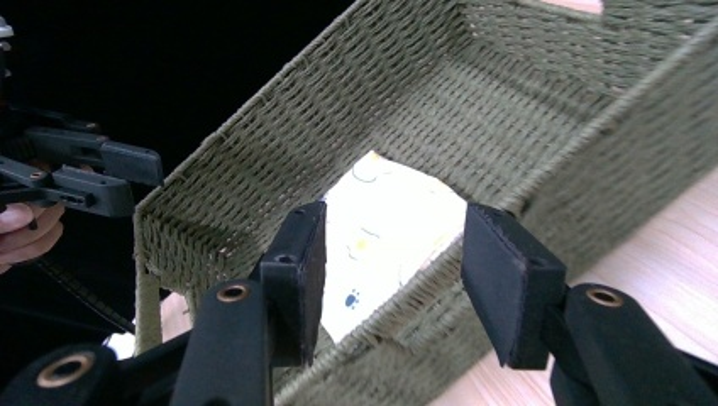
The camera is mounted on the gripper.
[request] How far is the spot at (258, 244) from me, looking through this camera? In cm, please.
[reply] Looks like 40.8 cm.
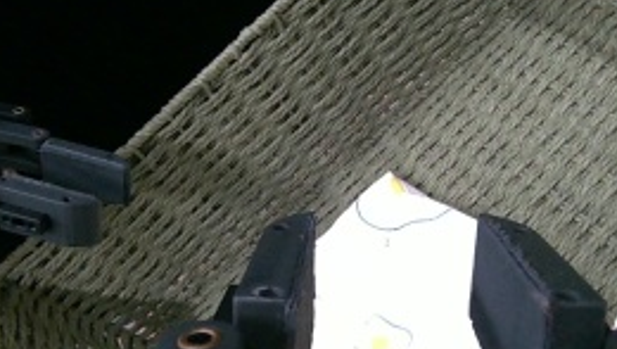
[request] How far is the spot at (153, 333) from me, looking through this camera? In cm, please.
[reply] Looks like 36.3 cm.
